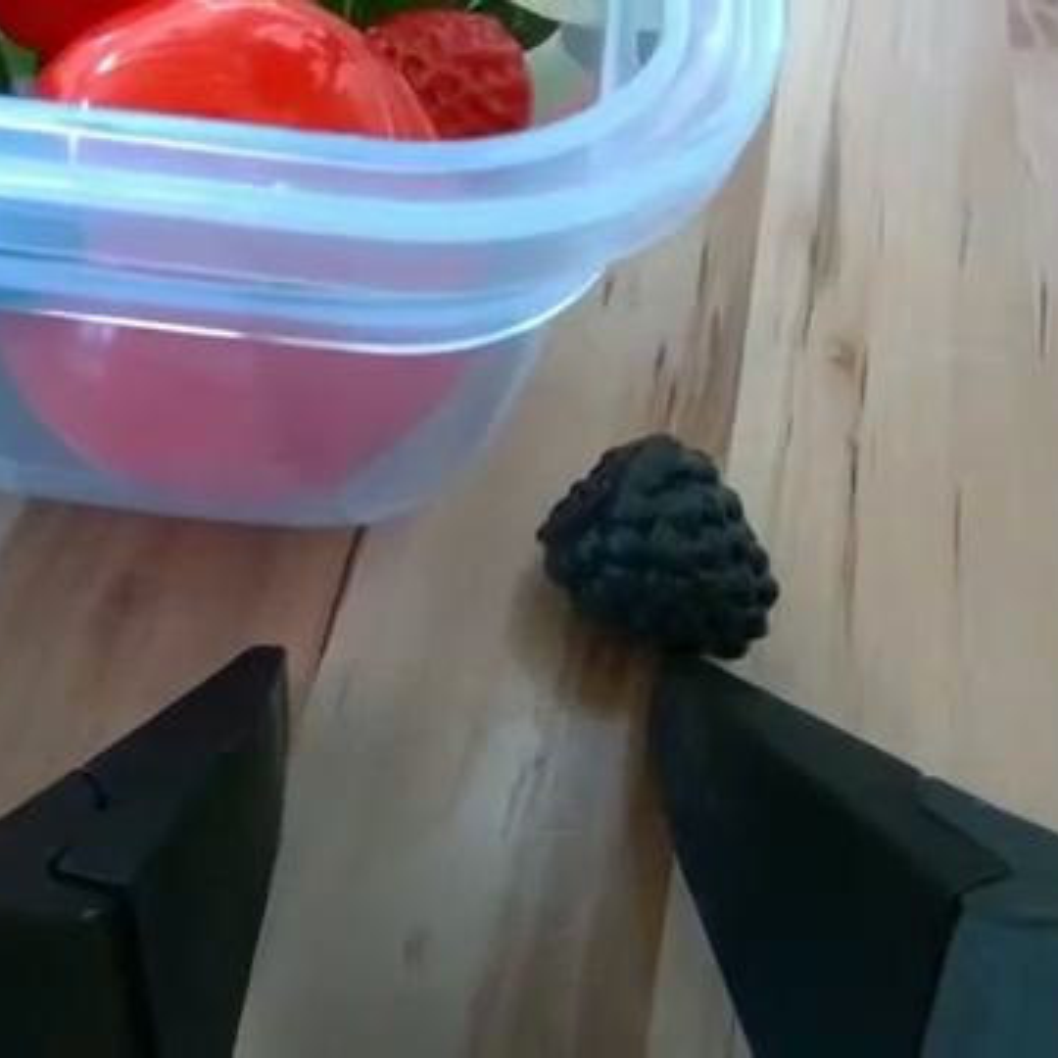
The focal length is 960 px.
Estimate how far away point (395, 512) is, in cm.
12.2
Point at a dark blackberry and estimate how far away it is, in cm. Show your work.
Location: (659, 551)
Edges: (586, 475), (752, 642)
Size in the image = √((752 − 586)² + (642 − 475)²) = 235 px
Actual size ≈ 2.6 cm
Depth = focal length × actual size ÷ size in the image = 960 × 2.6 ÷ 235 = 10.6 cm
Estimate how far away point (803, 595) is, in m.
0.11
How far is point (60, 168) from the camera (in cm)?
7.1
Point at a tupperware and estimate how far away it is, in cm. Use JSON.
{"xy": [339, 280], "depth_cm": 7.3}
